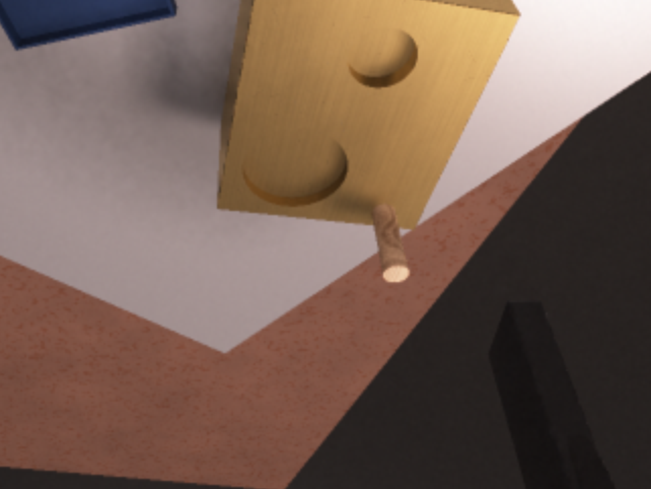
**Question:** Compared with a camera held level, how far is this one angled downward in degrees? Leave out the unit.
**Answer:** 41

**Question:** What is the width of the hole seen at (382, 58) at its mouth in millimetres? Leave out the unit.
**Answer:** 31

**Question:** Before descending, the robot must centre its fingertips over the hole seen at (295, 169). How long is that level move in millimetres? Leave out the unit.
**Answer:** 141

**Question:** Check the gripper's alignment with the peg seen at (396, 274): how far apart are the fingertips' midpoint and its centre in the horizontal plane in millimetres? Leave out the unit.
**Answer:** 187

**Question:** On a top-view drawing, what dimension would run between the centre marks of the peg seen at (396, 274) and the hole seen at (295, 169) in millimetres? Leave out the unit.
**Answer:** 60

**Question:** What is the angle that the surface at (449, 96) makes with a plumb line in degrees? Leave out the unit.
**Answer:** 90

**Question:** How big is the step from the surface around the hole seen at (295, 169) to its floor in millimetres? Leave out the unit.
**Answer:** 7

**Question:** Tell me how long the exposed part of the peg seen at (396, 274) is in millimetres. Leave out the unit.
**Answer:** 44

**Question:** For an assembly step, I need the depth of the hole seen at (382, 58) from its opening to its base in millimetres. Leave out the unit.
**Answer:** 9

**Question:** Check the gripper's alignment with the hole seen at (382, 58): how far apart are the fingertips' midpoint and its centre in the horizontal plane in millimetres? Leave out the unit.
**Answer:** 96

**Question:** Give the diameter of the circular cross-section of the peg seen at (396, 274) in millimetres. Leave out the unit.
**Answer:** 13

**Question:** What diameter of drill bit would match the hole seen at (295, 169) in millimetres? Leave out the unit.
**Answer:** 55

